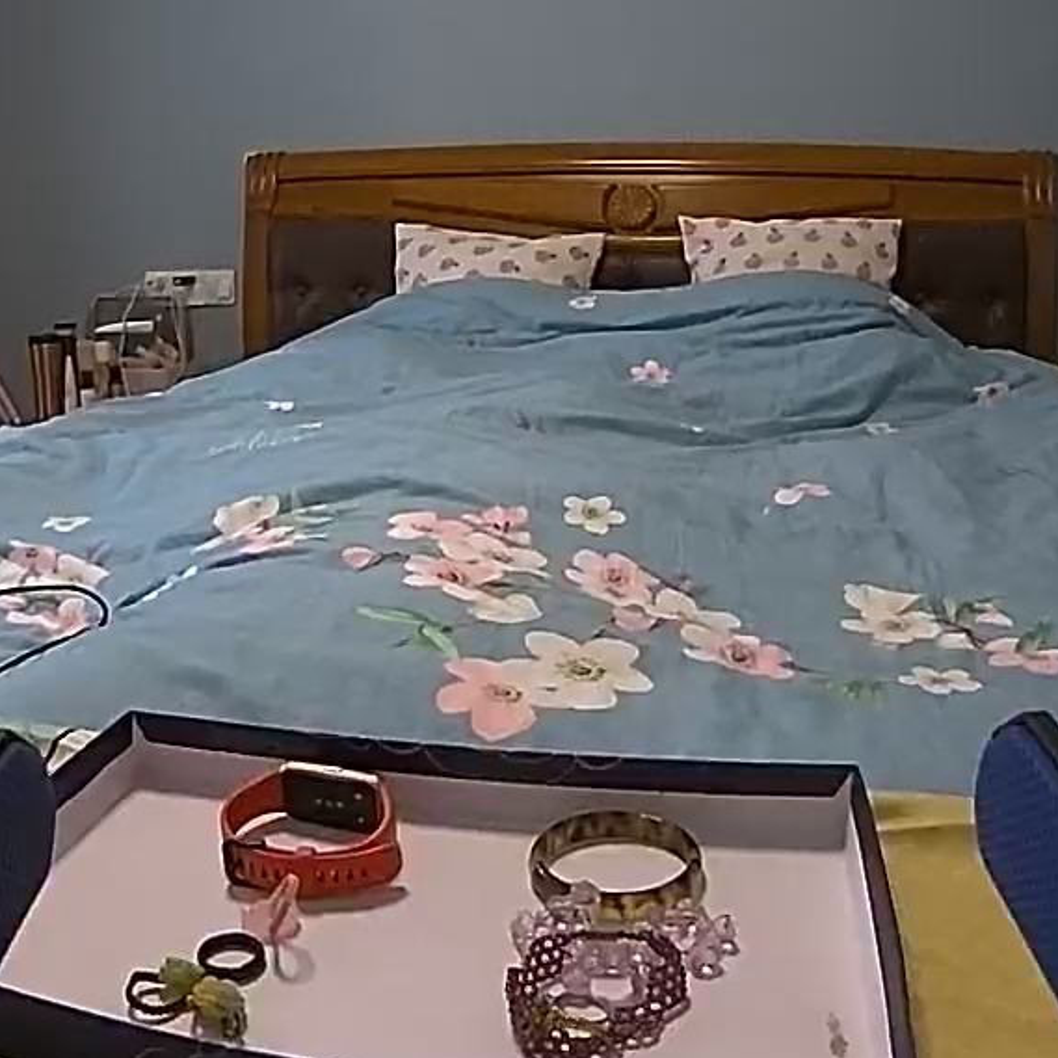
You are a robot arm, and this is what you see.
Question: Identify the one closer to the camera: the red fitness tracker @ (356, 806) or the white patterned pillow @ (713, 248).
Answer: The nearer one is the red fitness tracker.

